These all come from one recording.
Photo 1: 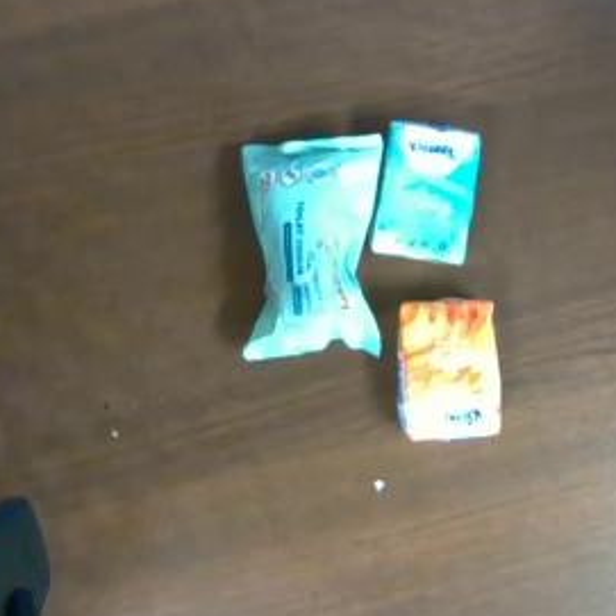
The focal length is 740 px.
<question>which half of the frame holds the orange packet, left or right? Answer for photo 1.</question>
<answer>Right</answer>
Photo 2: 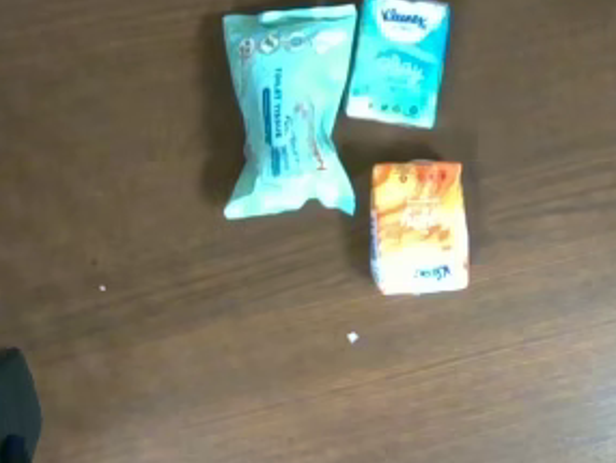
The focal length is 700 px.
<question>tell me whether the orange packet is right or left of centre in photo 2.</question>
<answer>Right</answer>
